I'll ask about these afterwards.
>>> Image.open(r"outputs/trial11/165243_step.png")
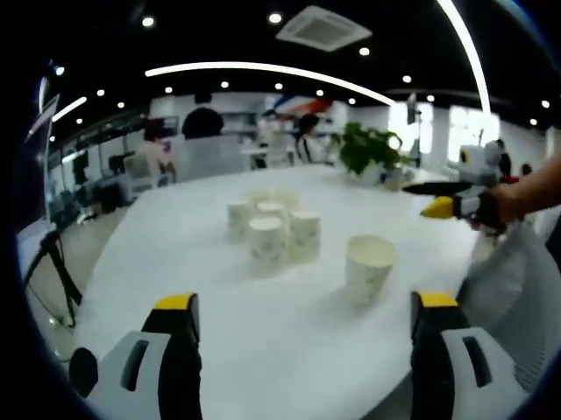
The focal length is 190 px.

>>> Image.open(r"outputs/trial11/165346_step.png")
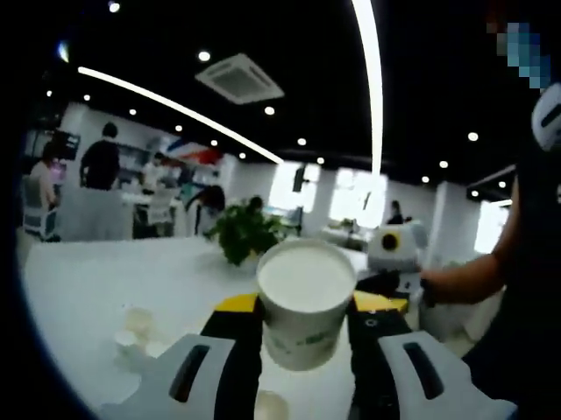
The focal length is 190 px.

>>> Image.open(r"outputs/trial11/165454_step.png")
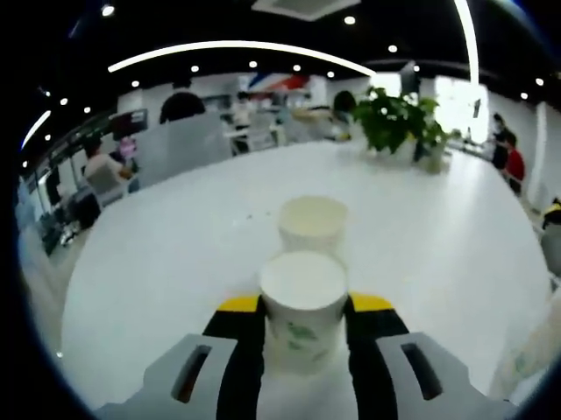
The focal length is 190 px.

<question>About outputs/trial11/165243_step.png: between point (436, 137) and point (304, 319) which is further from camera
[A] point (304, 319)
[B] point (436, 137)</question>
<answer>[B]</answer>
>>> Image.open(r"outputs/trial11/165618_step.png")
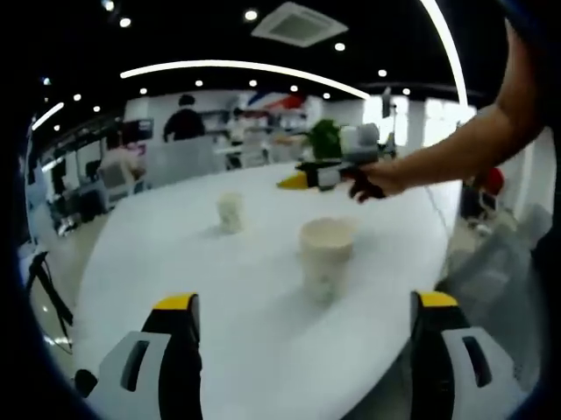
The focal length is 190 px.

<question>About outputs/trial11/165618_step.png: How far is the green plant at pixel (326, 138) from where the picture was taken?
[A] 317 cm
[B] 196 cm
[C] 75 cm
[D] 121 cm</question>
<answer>[C]</answer>
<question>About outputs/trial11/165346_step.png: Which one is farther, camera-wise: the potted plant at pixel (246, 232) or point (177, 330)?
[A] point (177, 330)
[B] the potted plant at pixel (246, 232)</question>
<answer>[B]</answer>
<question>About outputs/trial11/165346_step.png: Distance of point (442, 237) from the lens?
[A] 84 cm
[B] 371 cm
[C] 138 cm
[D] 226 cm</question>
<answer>[B]</answer>
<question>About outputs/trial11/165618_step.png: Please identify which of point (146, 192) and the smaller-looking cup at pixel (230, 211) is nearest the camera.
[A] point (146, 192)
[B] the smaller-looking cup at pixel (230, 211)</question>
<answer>[B]</answer>
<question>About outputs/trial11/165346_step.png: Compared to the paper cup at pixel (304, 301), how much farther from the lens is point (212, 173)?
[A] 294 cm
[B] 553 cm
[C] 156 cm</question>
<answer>[B]</answer>
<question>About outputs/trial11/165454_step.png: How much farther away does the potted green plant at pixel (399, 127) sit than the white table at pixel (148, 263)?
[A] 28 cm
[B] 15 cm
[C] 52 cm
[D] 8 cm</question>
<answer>[A]</answer>
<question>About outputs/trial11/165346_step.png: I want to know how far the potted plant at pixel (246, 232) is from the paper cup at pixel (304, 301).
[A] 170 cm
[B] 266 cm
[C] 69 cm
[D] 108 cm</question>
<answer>[C]</answer>
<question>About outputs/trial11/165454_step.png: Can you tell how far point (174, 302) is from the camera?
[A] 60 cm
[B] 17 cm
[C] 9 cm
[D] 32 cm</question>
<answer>[B]</answer>
